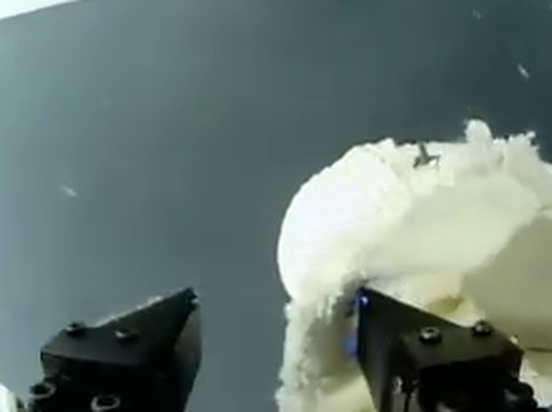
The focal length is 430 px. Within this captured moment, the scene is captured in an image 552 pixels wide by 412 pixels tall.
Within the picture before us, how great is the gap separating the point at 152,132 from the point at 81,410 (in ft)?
0.760

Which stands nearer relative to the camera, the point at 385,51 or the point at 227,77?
the point at 385,51

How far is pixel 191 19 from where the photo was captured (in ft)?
0.908

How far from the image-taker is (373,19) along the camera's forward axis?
225 mm

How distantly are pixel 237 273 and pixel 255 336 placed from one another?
0.038 metres

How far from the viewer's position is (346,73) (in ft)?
0.752

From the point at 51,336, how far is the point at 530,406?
34.8 centimetres

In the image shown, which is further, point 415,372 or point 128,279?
point 128,279

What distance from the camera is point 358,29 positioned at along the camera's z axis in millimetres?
228

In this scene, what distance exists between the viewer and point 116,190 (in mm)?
290

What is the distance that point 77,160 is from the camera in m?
0.310

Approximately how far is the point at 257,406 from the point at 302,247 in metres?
0.117

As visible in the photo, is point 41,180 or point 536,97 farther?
point 41,180

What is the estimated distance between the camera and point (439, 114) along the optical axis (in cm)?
20.8

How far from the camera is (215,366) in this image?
9.79 inches

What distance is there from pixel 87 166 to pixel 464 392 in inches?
11.80

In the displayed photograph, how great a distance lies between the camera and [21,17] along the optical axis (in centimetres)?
37.6

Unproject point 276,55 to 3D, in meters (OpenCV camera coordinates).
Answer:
(0.000, -0.091, 0.248)

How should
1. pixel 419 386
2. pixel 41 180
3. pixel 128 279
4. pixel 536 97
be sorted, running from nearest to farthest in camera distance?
pixel 419 386 → pixel 536 97 → pixel 128 279 → pixel 41 180

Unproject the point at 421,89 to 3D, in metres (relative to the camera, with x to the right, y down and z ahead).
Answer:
(0.078, -0.060, 0.212)

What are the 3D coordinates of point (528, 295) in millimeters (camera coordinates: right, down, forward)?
(111, 44, 165)

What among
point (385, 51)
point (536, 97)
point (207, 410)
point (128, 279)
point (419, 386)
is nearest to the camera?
point (419, 386)

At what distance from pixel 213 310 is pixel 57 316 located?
0.504 feet
